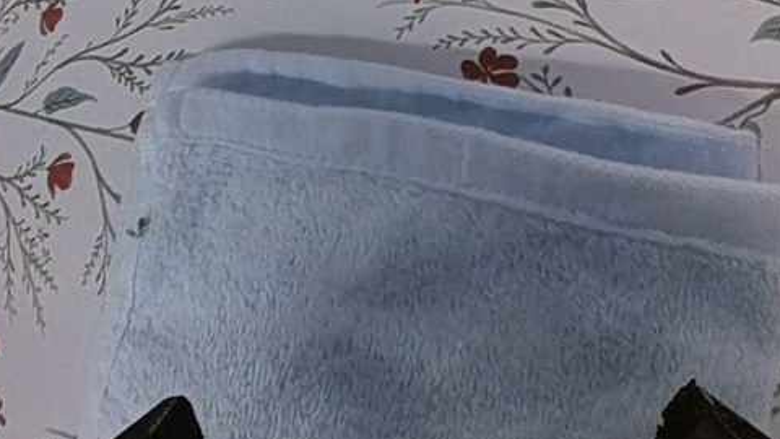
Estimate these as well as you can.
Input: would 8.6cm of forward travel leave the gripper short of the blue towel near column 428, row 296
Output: No
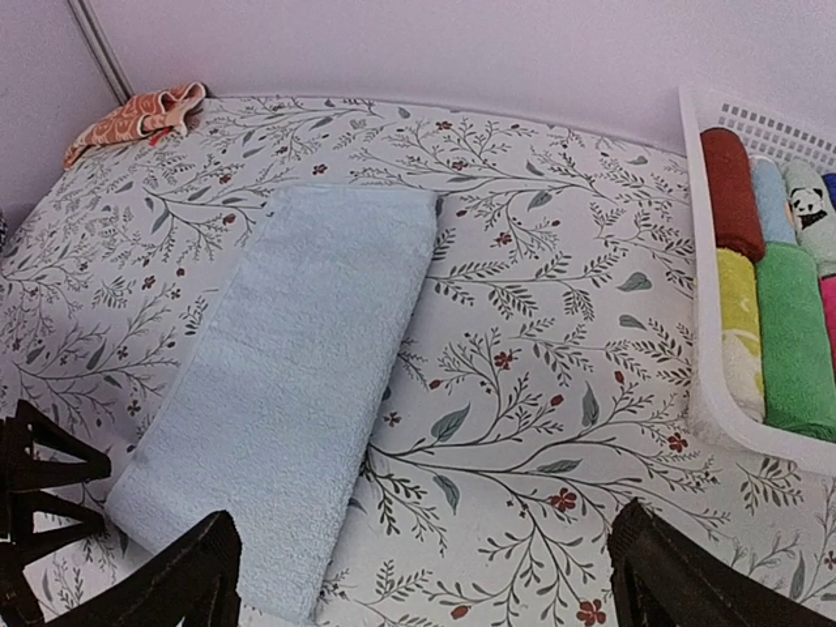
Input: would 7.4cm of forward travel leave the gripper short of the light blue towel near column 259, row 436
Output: Yes
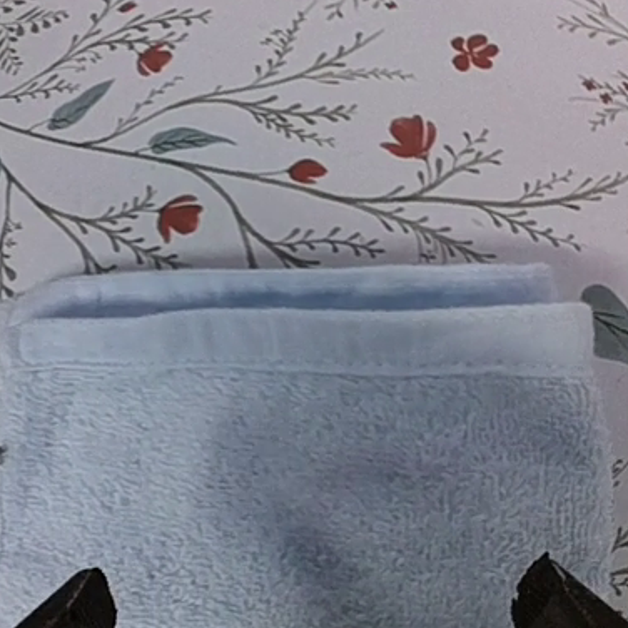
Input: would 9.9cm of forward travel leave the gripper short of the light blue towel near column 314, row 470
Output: No
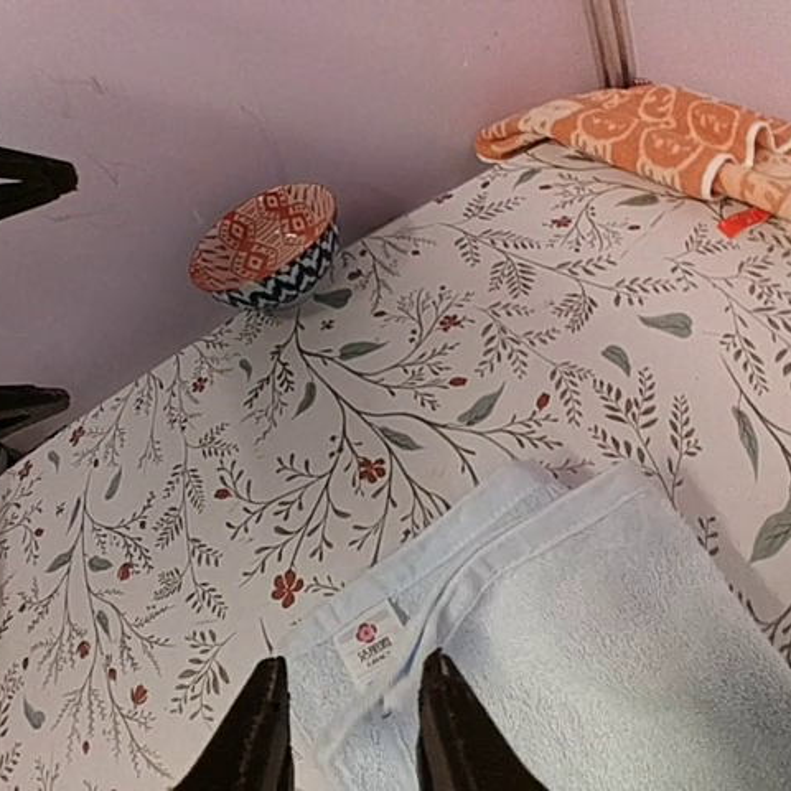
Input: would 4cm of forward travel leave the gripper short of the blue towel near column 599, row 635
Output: Yes
